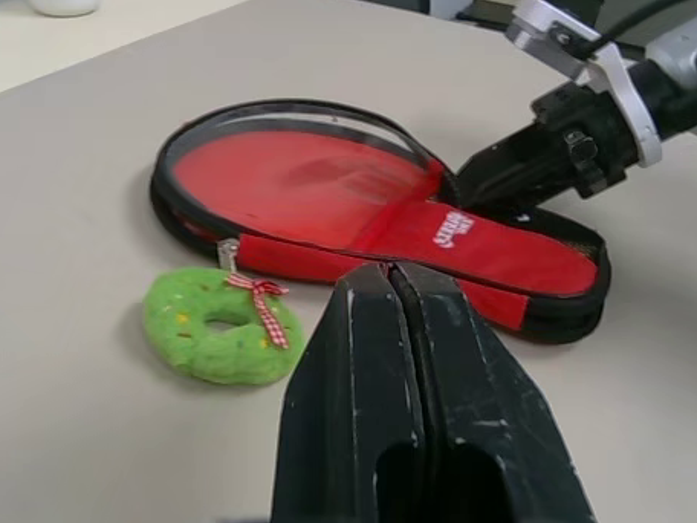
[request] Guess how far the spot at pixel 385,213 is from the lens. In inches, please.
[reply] Around 13.5 in.
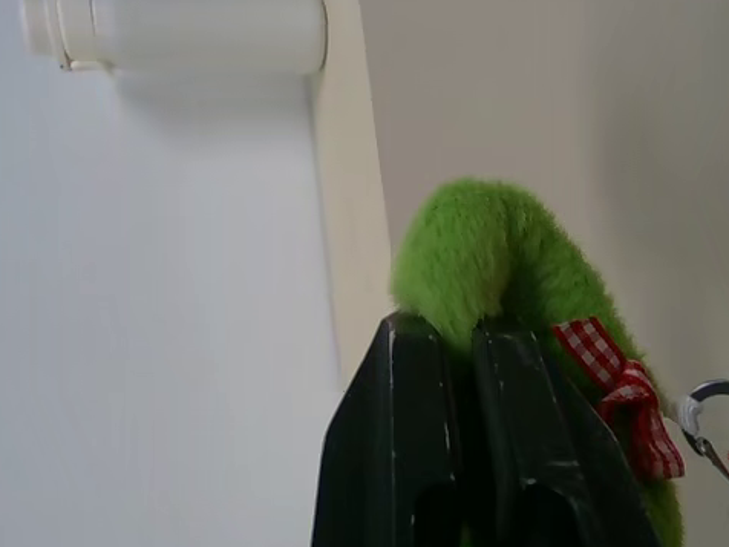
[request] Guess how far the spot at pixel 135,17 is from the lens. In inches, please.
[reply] Around 18.1 in.
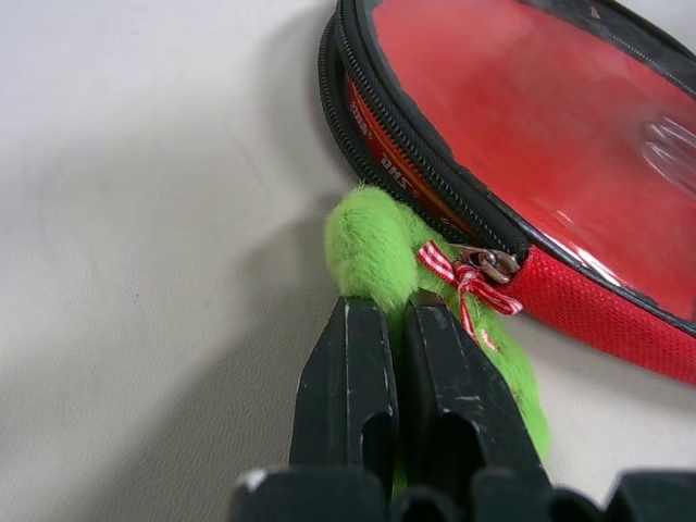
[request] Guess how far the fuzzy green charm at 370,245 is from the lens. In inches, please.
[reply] Around 3.6 in.
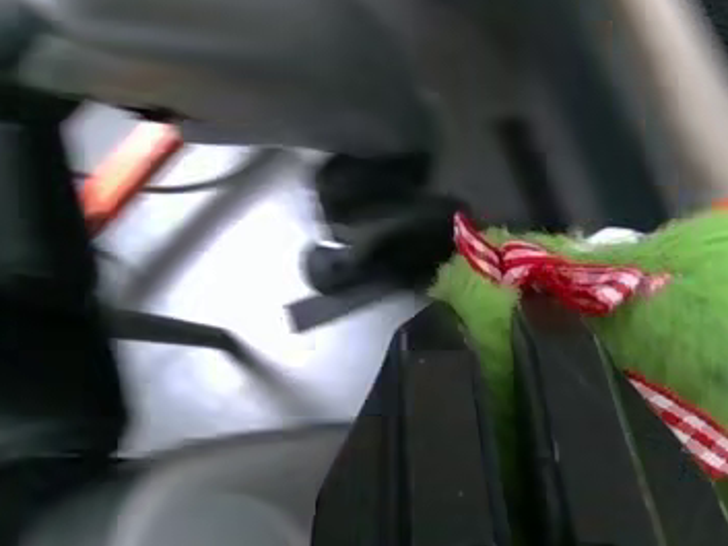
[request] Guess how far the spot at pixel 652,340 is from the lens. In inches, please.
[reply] Around 3.7 in.
